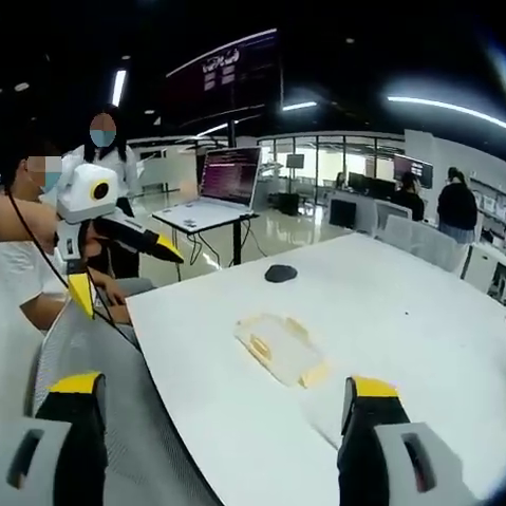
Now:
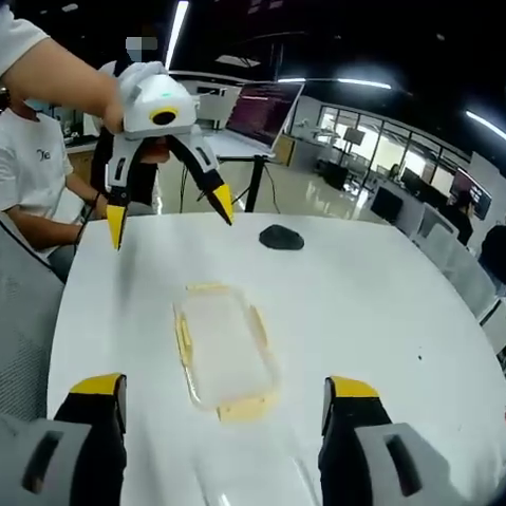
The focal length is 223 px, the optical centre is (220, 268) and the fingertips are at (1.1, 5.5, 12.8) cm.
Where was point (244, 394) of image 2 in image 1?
[310, 367]
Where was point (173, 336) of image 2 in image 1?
[247, 353]
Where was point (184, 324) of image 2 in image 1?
[256, 340]
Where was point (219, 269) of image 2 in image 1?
[249, 306]
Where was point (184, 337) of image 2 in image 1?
[260, 347]
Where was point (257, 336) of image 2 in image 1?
[297, 334]
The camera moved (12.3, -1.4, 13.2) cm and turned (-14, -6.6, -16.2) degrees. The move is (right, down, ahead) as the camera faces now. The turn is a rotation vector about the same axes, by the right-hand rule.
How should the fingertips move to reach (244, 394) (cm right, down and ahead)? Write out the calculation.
Match in image 1: (310, 367)
Lens distortion: too large to triangulate
Depth by eye: about 22.7 cm
Right of the camera: about 2.7 cm
Down from the camera: about 14.6 cm
From the fingertips = (right, down, depth) - fingertips = (2.7, 14.6, 22.7) - (1.1, 5.5, 12.8) = (1.6, 9.1, 9.9) cm
Would closing now pinch that exact spot? no
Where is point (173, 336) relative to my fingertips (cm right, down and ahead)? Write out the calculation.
Match in image 1: (247, 353)
Lens distortion: small
Corrected for the turn = (247, 353) rotated by (14, 6.6, 16.2) degrees = (254, 304)
Shift in x = 254 - 173 = 81 px
Pixels from centre = 254 - 220 = 34 px
Depth = (focal length * move right - pixels from centre * move ahead) / shift = (223 * 12.3 - 34 * 13.2) / 81 = (2742.9 - 448.8) / 81 = 2294.1 / 81 = 28.3 cm
Right of the camera: about -6.3 cm
Down from the camera: about 9.1 cm
From the fingertips = (right, down, depth) - fingertips = (-6.3, 9.1, 28.3) - (1.1, 5.5, 12.8) = (-7.4, 3.6, 15.5) cm
Would closing now pinch that exact spot? no
